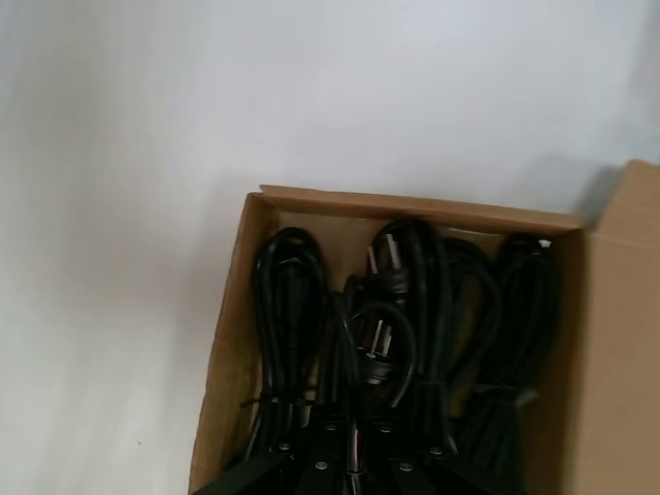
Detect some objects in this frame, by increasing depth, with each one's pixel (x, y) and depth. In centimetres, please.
1. brown cardboard box: [593, 427], 20.8 cm
2. black power cord: [529, 278], 23.4 cm
3. black power cord: [432, 277], 23.5 cm
4. black power cord: [290, 290], 25.1 cm

